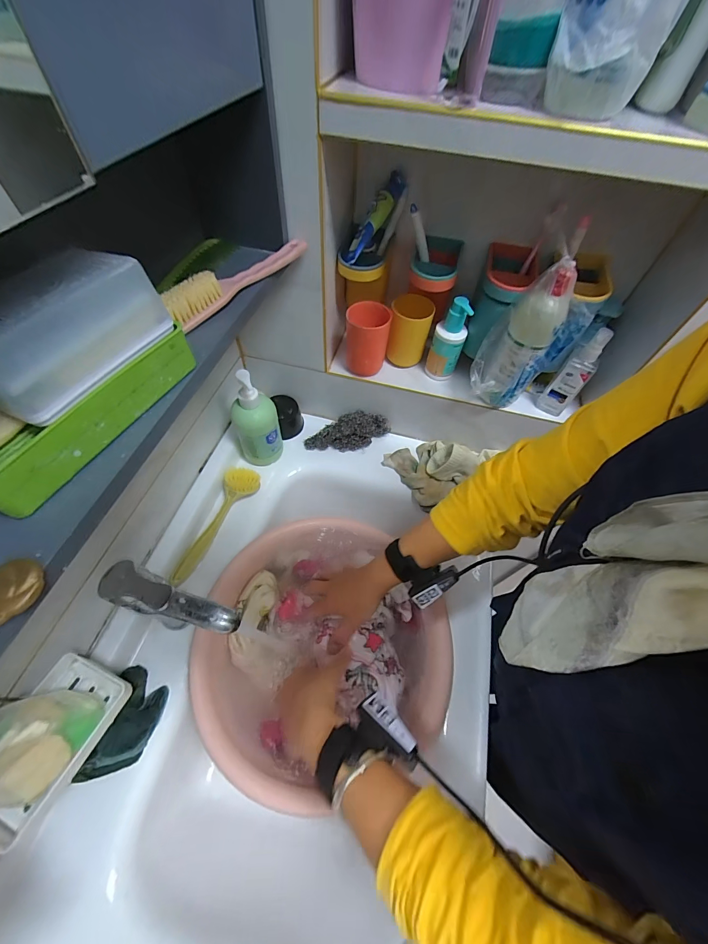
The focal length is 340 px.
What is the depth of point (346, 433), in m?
0.621
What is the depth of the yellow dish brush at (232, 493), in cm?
55.1
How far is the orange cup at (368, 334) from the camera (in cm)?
55.7
